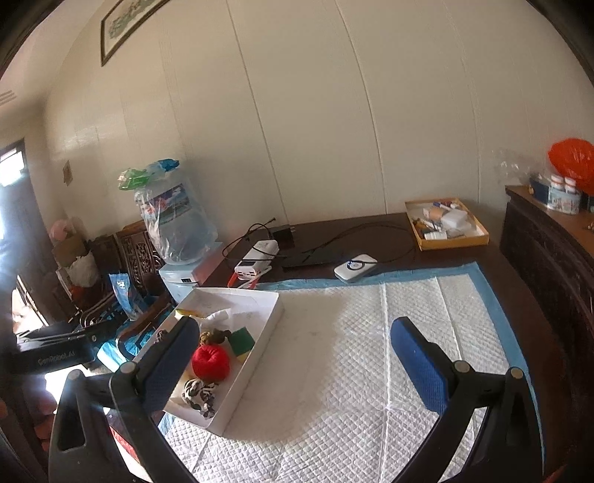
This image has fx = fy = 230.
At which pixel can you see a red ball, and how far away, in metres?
(210, 362), 0.314 m
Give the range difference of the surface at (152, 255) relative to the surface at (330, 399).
0.878 m
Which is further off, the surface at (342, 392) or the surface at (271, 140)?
the surface at (271, 140)
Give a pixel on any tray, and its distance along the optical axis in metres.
(274, 316), 0.418 m
